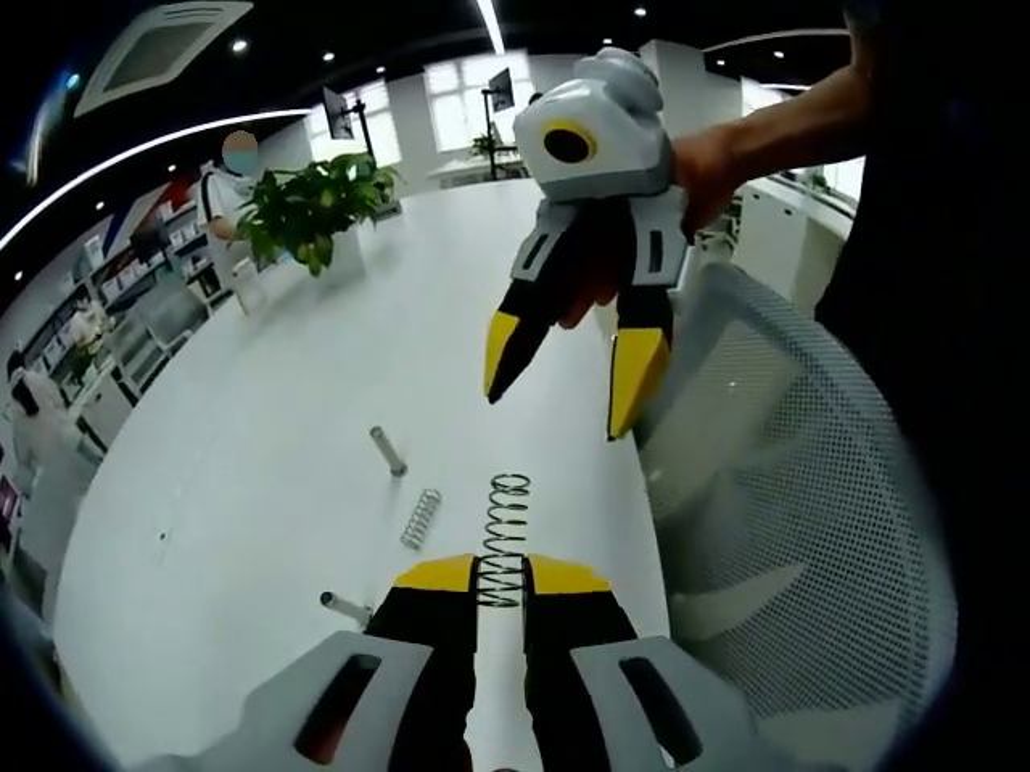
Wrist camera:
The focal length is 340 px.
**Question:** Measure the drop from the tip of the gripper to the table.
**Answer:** 12.7 centimetres

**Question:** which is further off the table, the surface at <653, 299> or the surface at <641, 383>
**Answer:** the surface at <653, 299>

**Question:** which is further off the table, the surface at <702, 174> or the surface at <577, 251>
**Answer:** the surface at <702, 174>

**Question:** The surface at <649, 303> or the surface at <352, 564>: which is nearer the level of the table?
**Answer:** the surface at <352, 564>

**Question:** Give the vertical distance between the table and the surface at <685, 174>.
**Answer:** 22.7 centimetres

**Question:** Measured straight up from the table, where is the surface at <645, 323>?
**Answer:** 16.9 centimetres

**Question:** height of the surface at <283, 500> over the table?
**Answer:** 0.0 centimetres

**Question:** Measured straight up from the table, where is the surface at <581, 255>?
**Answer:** 17.6 centimetres

